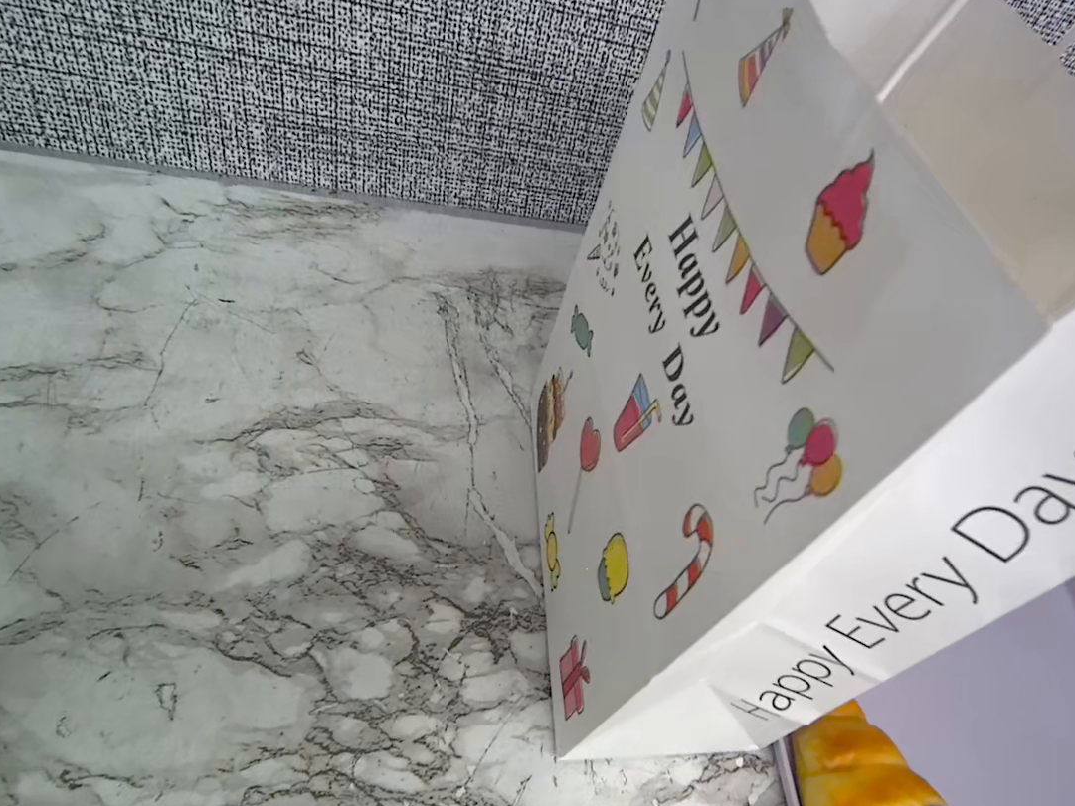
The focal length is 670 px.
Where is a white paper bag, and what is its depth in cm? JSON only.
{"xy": [916, 353], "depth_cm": 14.0}
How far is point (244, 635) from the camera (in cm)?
31.5
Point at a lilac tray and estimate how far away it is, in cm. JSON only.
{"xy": [1021, 721], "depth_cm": 40.0}
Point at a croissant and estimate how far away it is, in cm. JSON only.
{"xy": [862, 795], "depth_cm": 30.7}
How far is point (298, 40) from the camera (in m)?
0.449
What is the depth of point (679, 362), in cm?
22.9
